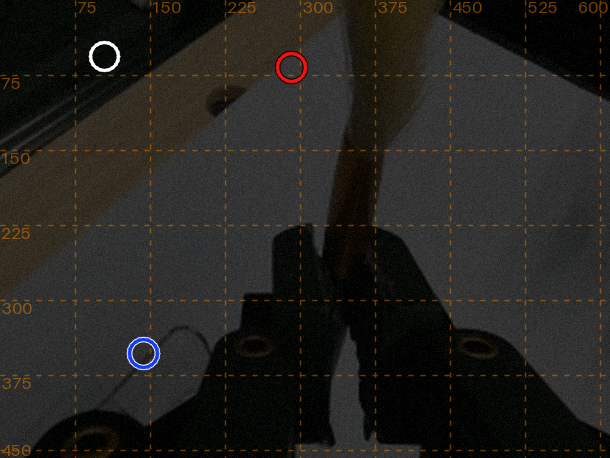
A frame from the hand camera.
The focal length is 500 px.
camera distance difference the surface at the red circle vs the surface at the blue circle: 16.5 centimeters.
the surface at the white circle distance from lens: 139.2 centimeters.
